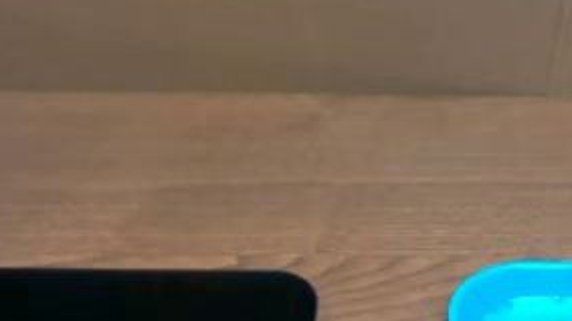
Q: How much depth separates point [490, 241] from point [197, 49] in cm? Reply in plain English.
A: Depth difference is 23.4 cm.
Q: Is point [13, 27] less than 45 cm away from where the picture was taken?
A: no
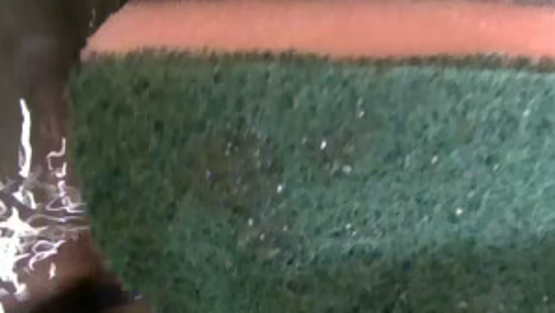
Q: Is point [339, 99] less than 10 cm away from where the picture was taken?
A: yes
